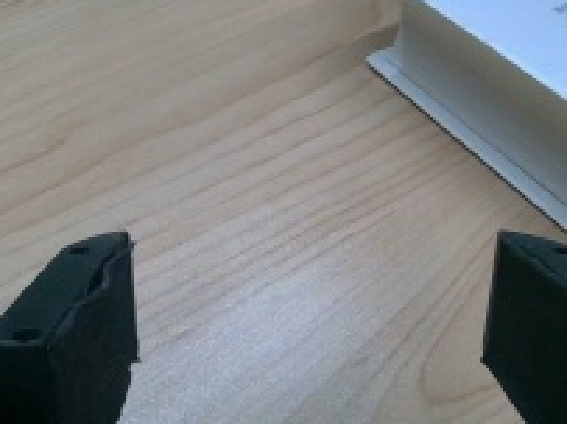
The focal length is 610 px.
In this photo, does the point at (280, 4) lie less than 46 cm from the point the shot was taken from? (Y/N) Y
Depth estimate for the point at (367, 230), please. 16.9 cm
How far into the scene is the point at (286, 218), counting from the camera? 17.1 cm
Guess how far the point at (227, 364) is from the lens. 14.2 cm
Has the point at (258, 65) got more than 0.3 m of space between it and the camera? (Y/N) N
